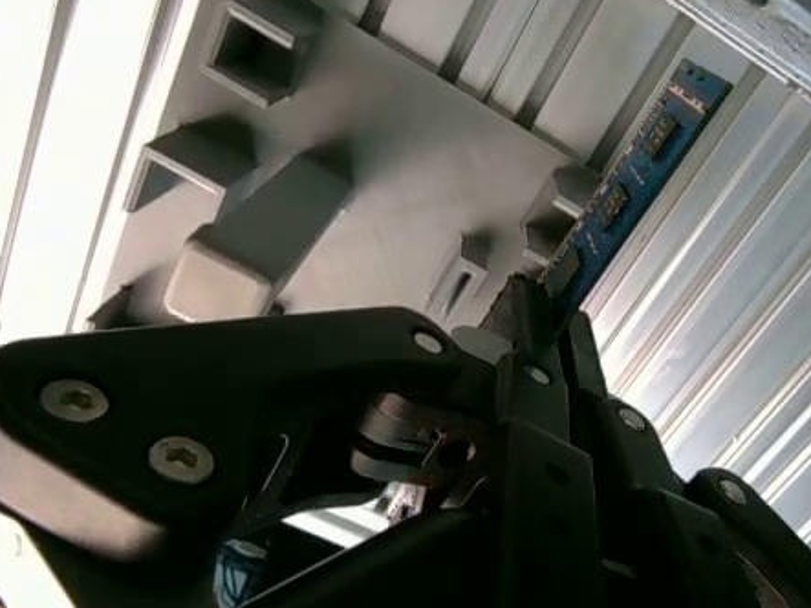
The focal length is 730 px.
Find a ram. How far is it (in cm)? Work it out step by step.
Location: (639, 169)
Opposite edges: (557, 302), (707, 72)
Size in pixels = √((707 - 557)² + (302 - 72)²) = 275 px
Actual size ≈ 5.5 cm
Depth = focal length × actual size / size in pixels = 730 × 5.5 / 275 = 14.6 cm
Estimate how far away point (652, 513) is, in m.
0.101
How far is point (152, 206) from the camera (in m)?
0.349
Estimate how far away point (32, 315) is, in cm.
39.0
